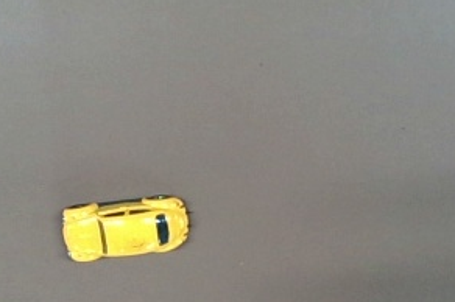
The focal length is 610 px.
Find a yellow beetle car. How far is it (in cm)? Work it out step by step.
Position in the image: (123, 229)
Edges: (62, 236), (189, 220)
Span in the image = √((189 − 62)² + (236 − 220)²) = 128 px
Actual span ≈ 10.8 cm
Distance = focal length × actual span ÷ span in the image = 610 × 10.8 ÷ 128 = 51.5 cm
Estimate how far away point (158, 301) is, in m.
0.544
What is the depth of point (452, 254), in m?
0.522
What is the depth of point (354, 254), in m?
0.526
